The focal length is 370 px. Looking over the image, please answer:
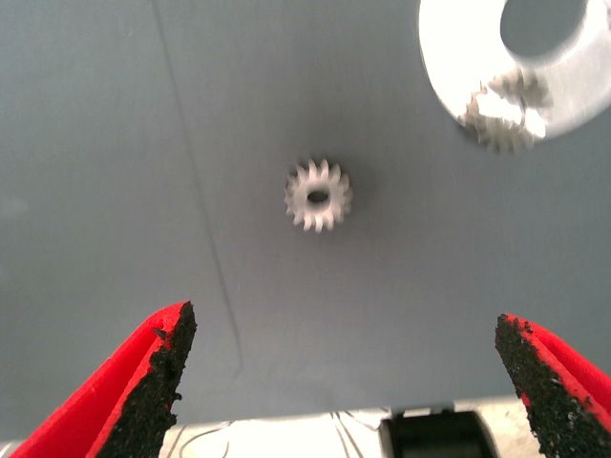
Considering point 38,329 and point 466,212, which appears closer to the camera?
point 466,212

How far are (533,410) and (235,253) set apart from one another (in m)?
0.221

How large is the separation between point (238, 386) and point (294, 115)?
243 millimetres

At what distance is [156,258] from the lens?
0.274 meters

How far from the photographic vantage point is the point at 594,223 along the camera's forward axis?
10.67 inches

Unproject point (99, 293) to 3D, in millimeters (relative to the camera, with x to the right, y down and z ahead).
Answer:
(-165, 46, 288)

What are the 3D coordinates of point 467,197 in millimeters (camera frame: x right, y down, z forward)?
(109, -26, 261)

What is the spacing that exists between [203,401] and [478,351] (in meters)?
0.253

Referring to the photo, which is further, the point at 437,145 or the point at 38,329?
the point at 38,329

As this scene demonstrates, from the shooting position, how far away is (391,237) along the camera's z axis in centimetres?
27.2

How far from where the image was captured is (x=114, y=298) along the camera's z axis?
0.290 meters

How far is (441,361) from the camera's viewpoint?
1.078ft

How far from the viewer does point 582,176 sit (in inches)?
10.04

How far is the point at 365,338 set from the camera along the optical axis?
0.315m

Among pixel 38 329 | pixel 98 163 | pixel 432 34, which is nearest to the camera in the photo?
pixel 432 34

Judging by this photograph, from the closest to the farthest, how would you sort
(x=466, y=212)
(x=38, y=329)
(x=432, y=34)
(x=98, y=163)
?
(x=432, y=34) → (x=98, y=163) → (x=466, y=212) → (x=38, y=329)

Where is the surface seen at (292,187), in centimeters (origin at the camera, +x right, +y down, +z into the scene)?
(-1.2, -2.8, 22.8)

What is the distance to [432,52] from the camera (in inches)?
8.64

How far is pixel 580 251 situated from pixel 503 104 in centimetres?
13.7

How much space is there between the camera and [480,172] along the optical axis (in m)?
0.253

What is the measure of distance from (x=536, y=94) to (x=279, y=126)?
6.34 inches

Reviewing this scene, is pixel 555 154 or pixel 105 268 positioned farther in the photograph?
pixel 105 268

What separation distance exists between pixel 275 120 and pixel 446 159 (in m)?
0.115
